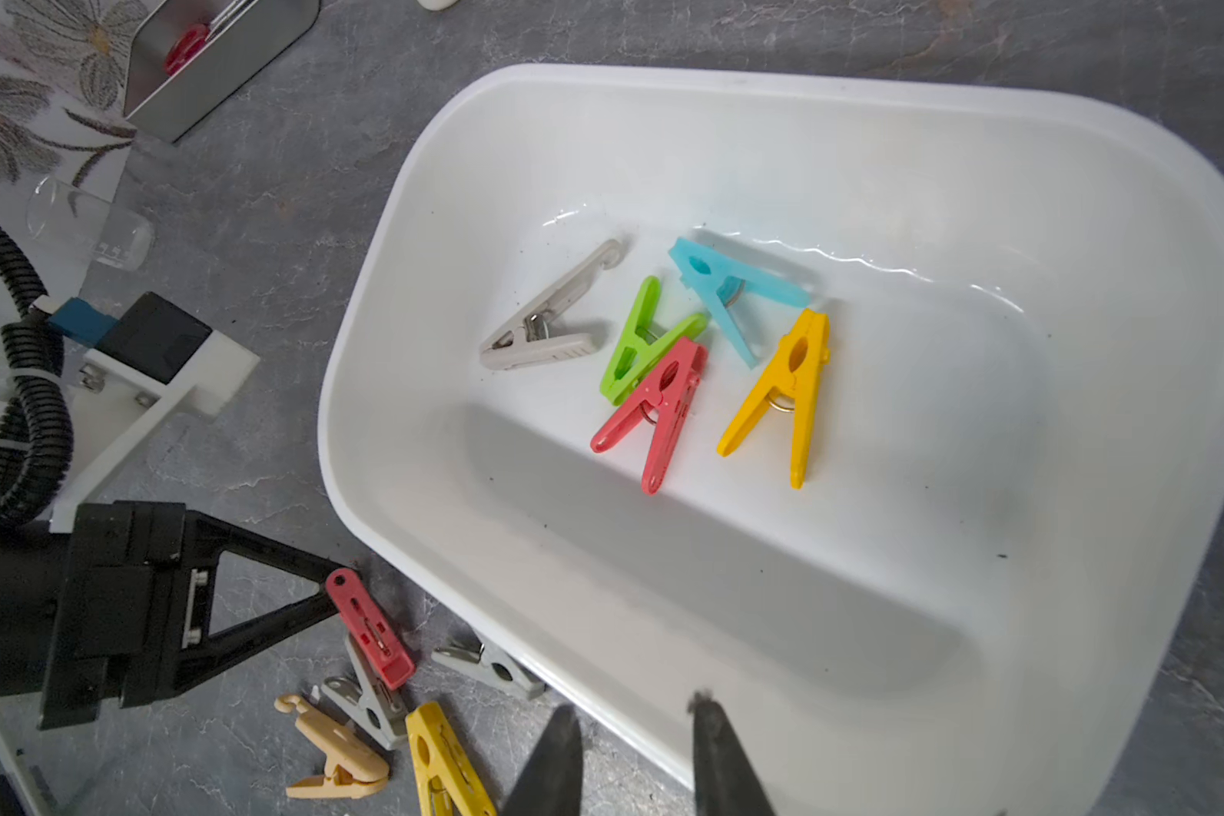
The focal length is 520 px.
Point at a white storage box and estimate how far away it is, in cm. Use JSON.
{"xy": [436, 155], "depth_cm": 19.7}
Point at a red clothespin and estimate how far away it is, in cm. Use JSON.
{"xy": [371, 631], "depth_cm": 24.1}
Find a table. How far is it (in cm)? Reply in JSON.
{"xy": [1193, 44], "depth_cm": 15.3}
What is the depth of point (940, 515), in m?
0.160
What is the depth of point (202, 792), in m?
0.299
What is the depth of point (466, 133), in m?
0.194
